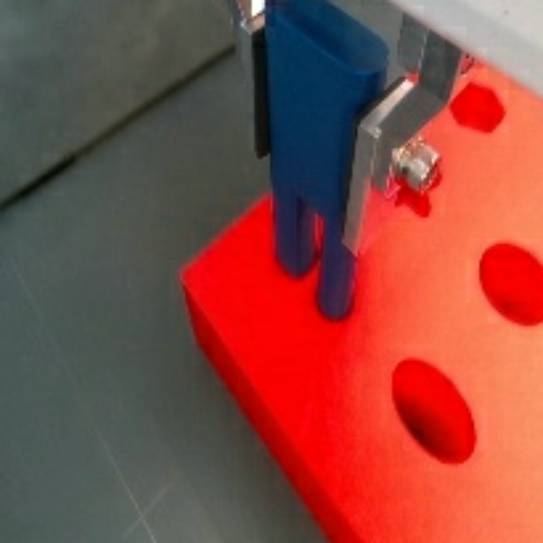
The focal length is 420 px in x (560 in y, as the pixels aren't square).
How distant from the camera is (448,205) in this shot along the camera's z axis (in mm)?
211

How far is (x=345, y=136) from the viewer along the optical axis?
0.385 ft

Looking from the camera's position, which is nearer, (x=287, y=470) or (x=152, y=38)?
(x=287, y=470)

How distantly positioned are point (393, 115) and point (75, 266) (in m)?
0.215

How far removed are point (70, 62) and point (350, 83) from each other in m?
0.243

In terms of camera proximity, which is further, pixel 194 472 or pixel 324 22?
pixel 194 472

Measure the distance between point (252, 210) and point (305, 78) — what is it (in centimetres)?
9.6

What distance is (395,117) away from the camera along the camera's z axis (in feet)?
0.335

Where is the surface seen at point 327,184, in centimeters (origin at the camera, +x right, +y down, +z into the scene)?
(1.8, -2.1, 13.3)

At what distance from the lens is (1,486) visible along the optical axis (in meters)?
0.203

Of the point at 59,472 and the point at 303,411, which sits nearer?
the point at 303,411

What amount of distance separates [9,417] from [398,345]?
7.70 inches

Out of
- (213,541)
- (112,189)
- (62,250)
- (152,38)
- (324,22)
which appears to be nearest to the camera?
(324,22)

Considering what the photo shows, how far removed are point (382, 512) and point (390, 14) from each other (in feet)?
1.107

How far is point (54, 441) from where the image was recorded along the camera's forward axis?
0.695 ft

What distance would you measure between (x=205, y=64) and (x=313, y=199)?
223 mm

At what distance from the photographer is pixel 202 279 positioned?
7.61 inches

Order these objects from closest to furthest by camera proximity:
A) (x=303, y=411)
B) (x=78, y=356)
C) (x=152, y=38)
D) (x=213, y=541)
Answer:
(x=303, y=411), (x=213, y=541), (x=78, y=356), (x=152, y=38)

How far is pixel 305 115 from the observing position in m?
0.125

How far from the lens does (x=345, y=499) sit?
15.3 centimetres

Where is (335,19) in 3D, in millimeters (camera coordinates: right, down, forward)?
(18, -53, 115)

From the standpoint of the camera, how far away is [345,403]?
168 mm

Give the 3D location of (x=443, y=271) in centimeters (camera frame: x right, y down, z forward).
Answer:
(8.2, 0.0, 19.4)
